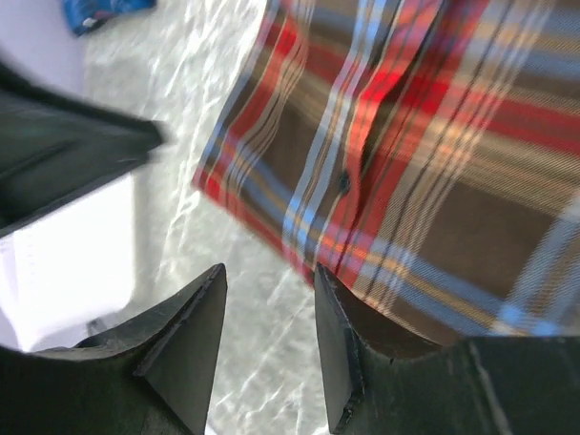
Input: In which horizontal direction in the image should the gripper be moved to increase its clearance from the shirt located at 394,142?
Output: left
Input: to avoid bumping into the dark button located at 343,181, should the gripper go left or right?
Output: left
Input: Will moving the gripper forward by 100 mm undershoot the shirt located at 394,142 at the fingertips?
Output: no
